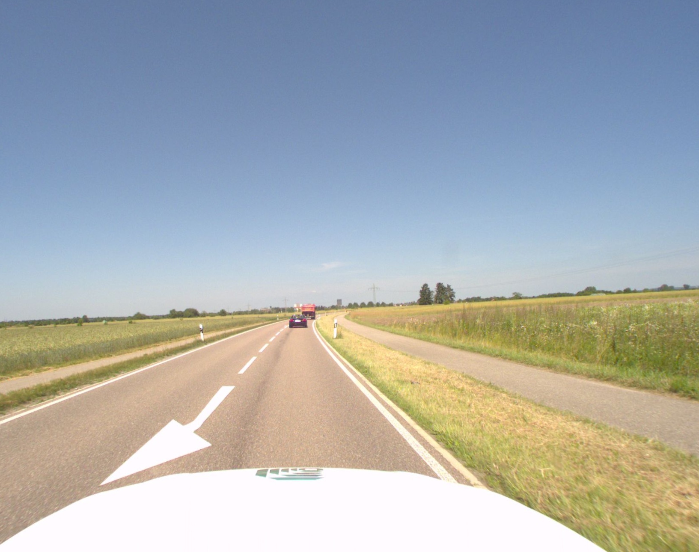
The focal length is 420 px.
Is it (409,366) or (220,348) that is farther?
(220,348)

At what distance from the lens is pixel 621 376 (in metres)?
10.3

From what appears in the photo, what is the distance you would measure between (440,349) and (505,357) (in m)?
4.14

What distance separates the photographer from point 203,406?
6.34 meters

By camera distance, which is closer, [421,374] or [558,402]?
[558,402]

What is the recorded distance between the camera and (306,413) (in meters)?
5.95

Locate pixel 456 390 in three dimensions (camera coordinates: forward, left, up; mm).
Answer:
(8124, -1953, -2152)

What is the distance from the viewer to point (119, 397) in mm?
6953

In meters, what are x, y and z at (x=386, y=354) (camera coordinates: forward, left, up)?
(14.50, -1.17, -2.71)

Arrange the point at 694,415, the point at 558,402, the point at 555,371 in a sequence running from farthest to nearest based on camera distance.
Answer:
1. the point at 555,371
2. the point at 558,402
3. the point at 694,415

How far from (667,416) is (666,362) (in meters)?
4.61

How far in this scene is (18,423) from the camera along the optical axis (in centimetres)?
507

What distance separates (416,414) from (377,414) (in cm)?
55

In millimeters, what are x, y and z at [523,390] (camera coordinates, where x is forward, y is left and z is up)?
(9358, -3602, -2437)

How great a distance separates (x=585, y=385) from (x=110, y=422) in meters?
9.80

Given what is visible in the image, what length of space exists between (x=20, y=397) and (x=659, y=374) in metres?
13.1

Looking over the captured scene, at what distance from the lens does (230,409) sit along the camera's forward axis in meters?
6.17

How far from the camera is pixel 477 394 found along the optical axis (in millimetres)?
8046

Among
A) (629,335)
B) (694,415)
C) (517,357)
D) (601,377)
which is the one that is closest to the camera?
(694,415)

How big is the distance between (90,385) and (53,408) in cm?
252

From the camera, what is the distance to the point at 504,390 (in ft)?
29.1

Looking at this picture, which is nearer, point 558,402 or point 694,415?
point 694,415

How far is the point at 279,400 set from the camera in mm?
6876
